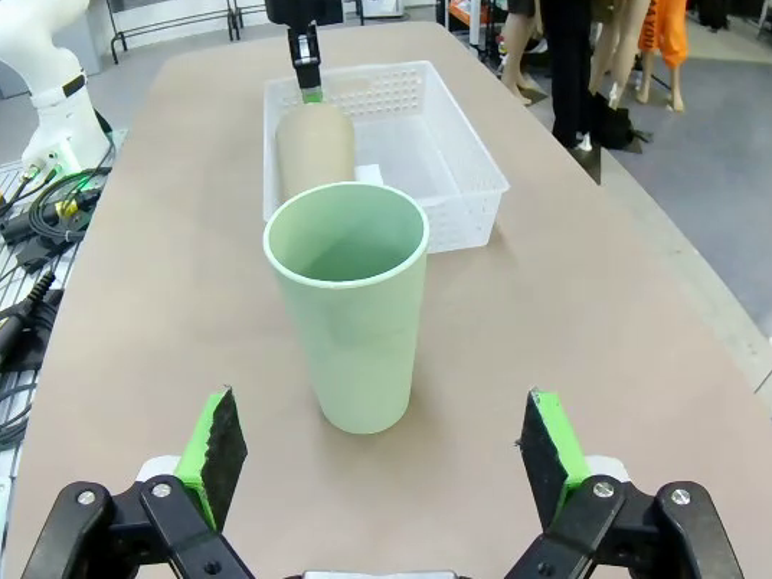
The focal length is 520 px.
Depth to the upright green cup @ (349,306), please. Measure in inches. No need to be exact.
Looks like 10 in.
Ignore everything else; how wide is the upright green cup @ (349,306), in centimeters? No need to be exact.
It's about 7 cm across.
